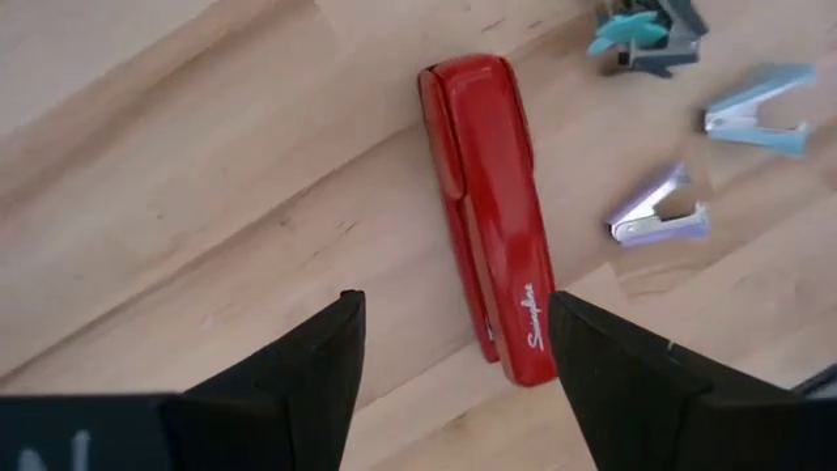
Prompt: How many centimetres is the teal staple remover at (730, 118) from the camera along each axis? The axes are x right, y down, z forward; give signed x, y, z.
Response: (17.7, -7.0, 24.0)

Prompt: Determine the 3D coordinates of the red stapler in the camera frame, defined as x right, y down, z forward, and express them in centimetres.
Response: (2.3, -5.3, 18.4)

